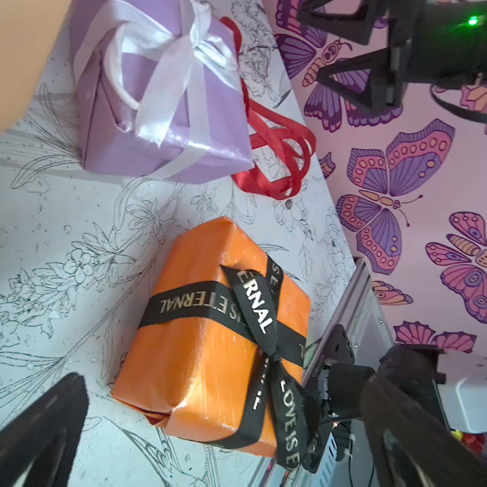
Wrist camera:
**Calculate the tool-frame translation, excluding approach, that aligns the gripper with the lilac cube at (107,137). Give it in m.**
Left 0.079 m, up 0.055 m.

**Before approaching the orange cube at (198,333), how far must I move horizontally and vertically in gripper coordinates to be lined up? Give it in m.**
Left 0.017 m, down 0.048 m.

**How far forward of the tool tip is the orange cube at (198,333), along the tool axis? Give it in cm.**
7.1 cm.

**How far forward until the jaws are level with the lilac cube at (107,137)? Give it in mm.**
131 mm.

